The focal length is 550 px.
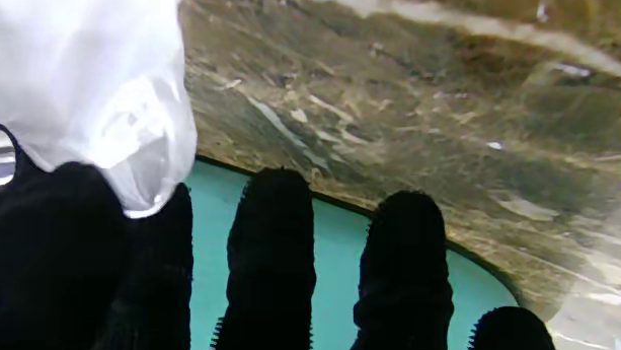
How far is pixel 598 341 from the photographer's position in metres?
0.232

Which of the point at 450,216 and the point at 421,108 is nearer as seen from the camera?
the point at 421,108

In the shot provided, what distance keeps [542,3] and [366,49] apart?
1.47 inches

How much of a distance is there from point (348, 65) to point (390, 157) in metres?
0.042

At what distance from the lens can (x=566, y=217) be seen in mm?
154

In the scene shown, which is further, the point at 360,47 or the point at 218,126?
the point at 218,126

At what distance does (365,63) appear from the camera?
0.426ft

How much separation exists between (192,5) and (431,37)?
0.195ft

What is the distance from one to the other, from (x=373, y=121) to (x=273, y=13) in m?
0.041

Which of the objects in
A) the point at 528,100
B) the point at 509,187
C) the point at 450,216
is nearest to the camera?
the point at 528,100

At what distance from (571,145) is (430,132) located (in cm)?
3.2

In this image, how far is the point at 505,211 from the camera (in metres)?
0.166

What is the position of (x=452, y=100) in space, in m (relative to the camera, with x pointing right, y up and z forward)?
(0.029, 0.015, 0.129)

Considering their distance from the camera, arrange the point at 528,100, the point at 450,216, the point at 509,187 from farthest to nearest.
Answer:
the point at 450,216 > the point at 509,187 > the point at 528,100

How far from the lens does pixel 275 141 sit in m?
0.197

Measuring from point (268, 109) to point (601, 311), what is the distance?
133 mm

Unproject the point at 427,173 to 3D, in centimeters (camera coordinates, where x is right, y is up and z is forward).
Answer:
(3.2, -0.1, 16.7)

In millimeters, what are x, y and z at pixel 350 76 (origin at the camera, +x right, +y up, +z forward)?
(8, 22, 138)

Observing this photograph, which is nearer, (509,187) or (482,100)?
(482,100)

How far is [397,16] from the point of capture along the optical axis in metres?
0.112

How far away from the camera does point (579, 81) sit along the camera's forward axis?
0.353 feet

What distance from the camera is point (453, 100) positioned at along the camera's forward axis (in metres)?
0.129

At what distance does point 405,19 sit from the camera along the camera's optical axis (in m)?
0.112
